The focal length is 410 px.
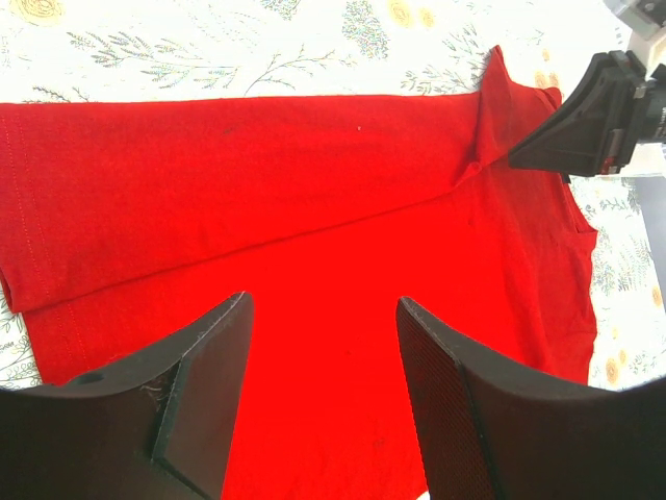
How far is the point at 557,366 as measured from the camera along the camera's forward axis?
1.509 ft

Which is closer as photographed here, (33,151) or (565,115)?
(33,151)

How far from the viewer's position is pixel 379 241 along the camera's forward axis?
1.143 ft

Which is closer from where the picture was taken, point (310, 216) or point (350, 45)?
point (310, 216)

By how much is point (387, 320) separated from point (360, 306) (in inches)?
1.19

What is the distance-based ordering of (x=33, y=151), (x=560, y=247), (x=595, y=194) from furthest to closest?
(x=595, y=194)
(x=560, y=247)
(x=33, y=151)

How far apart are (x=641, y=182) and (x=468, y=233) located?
495mm

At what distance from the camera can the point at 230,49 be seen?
0.983ft

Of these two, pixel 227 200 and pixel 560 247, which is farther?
pixel 560 247

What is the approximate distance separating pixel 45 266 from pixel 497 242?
1.315 feet

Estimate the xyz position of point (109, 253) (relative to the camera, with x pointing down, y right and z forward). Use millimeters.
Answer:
(0, -123, 232)

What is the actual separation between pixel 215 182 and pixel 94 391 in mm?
225

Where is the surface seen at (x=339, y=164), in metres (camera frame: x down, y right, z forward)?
(-0.073, 0.012, 0.333)

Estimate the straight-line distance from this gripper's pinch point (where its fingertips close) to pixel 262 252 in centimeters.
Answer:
14.5

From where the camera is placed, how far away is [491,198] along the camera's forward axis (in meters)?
0.440

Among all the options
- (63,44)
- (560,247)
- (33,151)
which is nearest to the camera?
(33,151)

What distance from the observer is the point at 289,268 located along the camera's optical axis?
0.297 m

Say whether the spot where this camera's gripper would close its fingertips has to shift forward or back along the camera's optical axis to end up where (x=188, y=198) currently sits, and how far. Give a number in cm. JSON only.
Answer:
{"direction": "forward", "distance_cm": 11.2}

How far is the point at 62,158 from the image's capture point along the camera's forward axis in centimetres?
22.6

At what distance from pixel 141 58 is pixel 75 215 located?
114 millimetres

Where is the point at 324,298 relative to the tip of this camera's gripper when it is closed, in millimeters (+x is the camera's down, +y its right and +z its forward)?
(16, 1, 161)

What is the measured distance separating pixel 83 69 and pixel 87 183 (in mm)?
73

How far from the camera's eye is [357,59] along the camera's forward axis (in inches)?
14.54

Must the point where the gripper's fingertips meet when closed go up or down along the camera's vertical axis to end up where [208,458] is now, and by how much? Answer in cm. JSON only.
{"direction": "down", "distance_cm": 3.1}

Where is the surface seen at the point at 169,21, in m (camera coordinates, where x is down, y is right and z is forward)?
(-0.160, -0.107, 0.277)

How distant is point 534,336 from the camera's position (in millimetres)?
426

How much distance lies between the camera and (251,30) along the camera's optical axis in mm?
312
